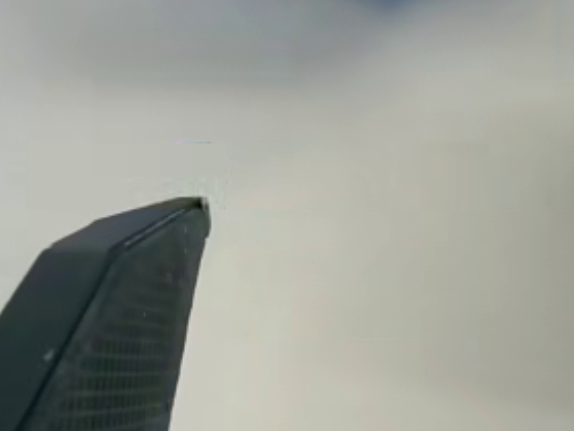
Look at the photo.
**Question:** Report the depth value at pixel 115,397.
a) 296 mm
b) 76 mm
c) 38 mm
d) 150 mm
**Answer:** b) 76 mm

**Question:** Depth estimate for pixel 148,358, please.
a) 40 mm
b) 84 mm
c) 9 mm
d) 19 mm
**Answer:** b) 84 mm

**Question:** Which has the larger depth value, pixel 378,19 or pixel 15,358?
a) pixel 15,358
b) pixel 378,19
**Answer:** b) pixel 378,19

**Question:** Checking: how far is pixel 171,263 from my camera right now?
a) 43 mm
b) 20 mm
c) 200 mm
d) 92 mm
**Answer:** d) 92 mm

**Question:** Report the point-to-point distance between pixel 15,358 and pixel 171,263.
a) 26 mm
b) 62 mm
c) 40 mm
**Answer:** a) 26 mm

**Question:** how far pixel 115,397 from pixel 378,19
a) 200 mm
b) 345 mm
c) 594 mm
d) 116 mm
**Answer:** a) 200 mm

